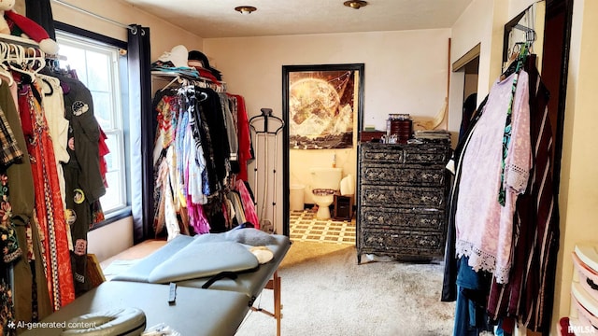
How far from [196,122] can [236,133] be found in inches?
32.2

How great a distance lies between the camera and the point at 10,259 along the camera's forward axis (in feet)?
4.70

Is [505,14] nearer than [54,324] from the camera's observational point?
No

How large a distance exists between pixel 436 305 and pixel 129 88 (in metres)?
2.85

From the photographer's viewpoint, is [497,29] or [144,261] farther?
[497,29]

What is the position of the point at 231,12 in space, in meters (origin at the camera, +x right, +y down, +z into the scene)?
(-0.56, -1.29, 3.23)

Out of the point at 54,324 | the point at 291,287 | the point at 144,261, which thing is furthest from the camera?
the point at 291,287

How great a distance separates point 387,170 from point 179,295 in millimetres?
2555

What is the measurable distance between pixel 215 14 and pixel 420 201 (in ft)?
8.05

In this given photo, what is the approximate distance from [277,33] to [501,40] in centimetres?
237

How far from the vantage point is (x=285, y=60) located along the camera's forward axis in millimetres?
4164

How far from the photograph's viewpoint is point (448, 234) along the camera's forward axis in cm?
195

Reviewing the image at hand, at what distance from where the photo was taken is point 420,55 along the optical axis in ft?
12.8

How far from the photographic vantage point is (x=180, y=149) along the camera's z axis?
3199mm

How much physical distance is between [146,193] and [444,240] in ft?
8.71

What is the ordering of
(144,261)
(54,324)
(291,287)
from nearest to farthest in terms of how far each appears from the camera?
(54,324), (144,261), (291,287)

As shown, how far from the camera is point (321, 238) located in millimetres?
4680

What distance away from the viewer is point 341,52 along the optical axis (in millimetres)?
4039

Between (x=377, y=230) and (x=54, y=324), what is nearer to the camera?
(x=54, y=324)

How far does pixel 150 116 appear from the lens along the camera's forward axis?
3.05 meters

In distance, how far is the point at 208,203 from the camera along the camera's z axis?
3.54 m

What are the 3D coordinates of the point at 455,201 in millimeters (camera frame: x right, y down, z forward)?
(774, 164, 1920)

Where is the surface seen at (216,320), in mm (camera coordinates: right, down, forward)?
(-268, 496, 1260)
